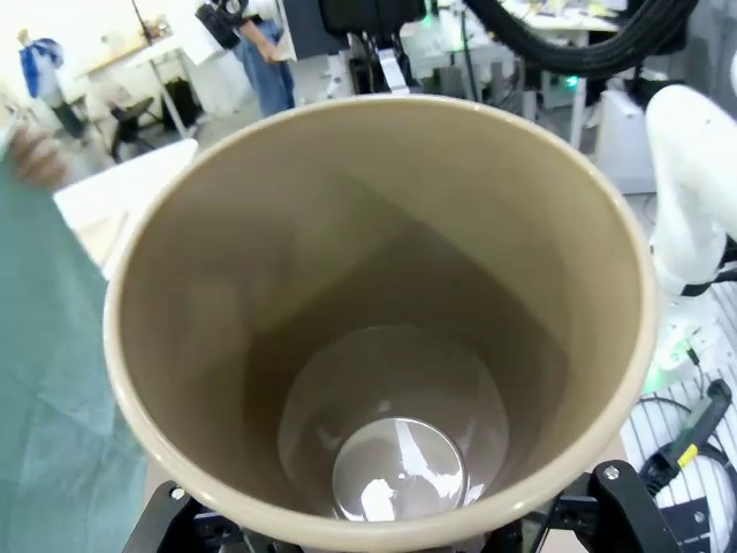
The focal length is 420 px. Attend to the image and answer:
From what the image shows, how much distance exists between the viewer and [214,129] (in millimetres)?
2766

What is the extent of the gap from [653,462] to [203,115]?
3354 mm

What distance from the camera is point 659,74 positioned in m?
1.706

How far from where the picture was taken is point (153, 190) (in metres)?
0.919

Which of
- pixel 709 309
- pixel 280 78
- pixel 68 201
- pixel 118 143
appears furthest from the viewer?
pixel 118 143

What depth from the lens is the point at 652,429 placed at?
50.4cm

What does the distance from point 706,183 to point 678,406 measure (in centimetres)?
36.2

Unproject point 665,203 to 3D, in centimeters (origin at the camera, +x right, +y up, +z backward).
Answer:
(38.7, 10.3, -44.0)

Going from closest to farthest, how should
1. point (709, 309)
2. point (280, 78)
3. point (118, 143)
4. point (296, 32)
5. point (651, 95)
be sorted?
point (296, 32) → point (709, 309) → point (651, 95) → point (280, 78) → point (118, 143)

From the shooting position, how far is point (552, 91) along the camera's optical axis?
7.624 ft

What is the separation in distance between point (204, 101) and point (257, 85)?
1.213 metres

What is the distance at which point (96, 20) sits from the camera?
286.4 centimetres

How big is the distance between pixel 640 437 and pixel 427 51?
1609mm

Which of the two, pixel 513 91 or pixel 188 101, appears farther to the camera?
pixel 188 101

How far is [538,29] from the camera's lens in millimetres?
1461

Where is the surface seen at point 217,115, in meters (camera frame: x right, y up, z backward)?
(-1.149, 1.285, -2.915)

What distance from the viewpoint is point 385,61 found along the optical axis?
0.734 ft

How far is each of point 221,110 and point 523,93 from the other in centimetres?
225.8

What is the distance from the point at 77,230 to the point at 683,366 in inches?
51.33

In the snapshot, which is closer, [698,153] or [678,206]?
[698,153]

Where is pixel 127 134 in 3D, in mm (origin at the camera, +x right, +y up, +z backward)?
(-1798, 1117, -2660)

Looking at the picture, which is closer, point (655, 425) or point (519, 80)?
point (655, 425)

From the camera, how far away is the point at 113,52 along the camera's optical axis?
3144 millimetres
